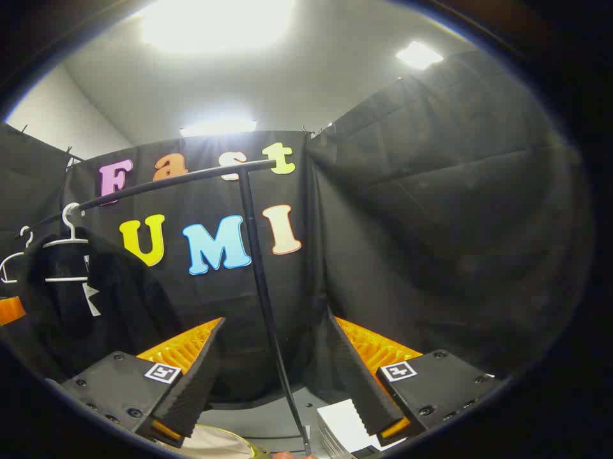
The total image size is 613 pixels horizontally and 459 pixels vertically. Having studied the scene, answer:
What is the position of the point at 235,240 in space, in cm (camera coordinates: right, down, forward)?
(-37.2, 6.7, 103.8)

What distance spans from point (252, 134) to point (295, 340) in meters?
1.523

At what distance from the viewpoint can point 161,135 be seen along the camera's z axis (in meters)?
2.359

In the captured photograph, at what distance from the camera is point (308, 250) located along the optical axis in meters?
1.181

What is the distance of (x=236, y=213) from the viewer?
1068mm

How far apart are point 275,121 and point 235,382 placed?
343.7 cm

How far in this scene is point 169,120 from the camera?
6.625 ft

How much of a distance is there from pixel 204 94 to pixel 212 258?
2.187m

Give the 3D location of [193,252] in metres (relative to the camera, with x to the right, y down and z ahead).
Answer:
(-0.592, 0.136, 0.962)

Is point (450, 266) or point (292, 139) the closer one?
point (450, 266)

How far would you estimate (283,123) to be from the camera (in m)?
2.777

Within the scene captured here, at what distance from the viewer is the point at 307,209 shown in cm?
122.0

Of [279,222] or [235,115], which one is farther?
[235,115]

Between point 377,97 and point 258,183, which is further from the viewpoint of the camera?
point 258,183

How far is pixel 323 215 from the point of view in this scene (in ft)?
3.804

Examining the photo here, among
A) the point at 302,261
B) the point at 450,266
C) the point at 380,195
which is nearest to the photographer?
the point at 450,266

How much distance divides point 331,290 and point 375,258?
0.323m

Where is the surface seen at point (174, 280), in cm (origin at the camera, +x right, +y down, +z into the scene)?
(-70.0, 31.6, 90.6)

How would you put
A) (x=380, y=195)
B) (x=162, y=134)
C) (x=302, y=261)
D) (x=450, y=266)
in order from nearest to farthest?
(x=450, y=266), (x=380, y=195), (x=302, y=261), (x=162, y=134)

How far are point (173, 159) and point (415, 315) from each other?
156.4 centimetres

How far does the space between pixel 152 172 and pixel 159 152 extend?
0.544 feet

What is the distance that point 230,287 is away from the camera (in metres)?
0.989

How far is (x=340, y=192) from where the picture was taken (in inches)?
43.57
